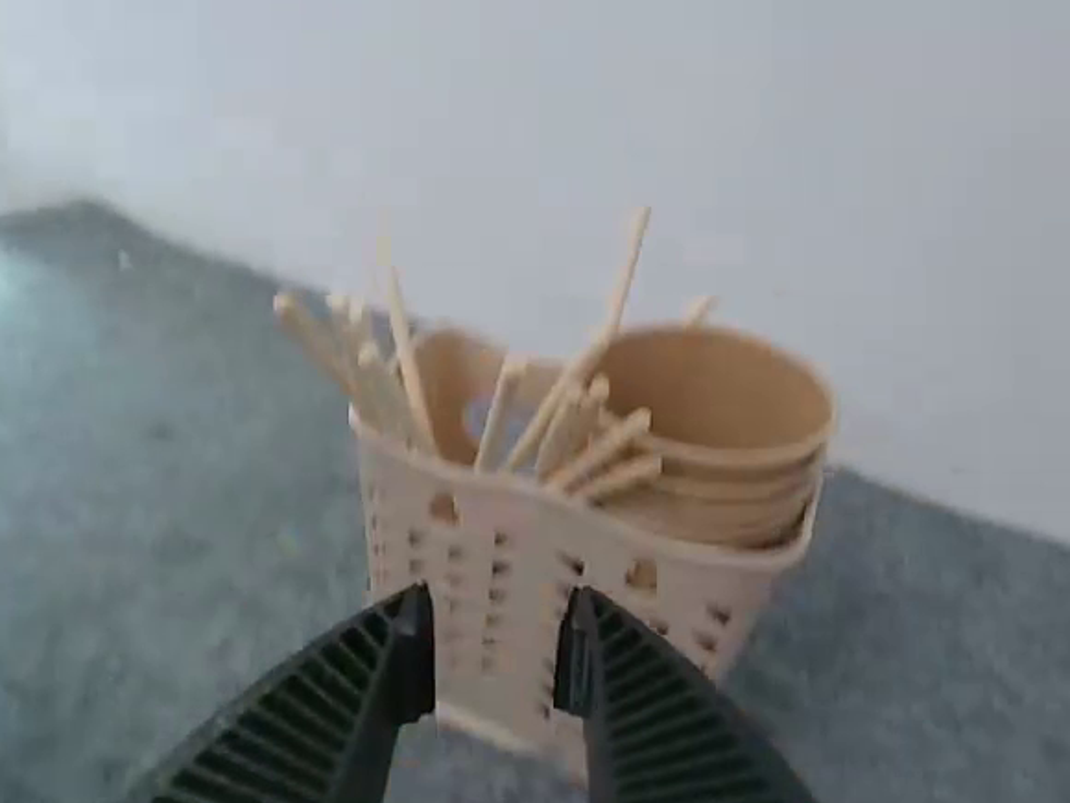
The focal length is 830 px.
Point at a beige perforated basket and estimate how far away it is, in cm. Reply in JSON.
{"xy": [499, 545], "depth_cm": 27.5}
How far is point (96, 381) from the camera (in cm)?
52.5
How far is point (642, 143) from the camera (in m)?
0.473
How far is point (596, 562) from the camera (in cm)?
25.8
